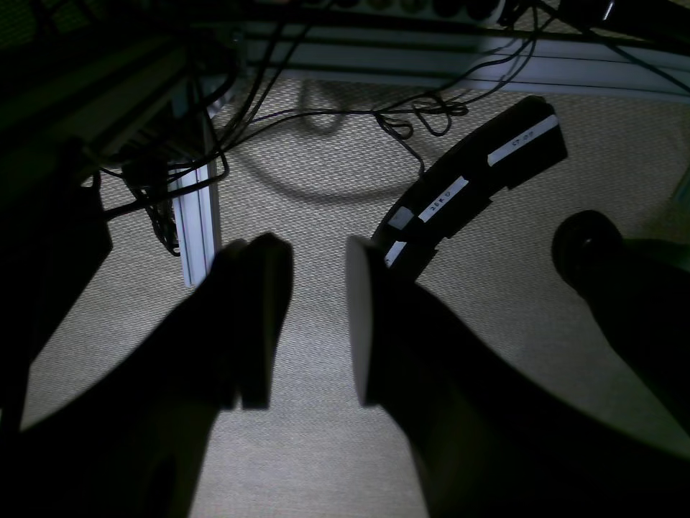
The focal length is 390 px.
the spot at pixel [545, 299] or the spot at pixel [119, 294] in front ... the spot at pixel [119, 294]
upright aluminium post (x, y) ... [197, 224]
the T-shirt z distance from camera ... not found
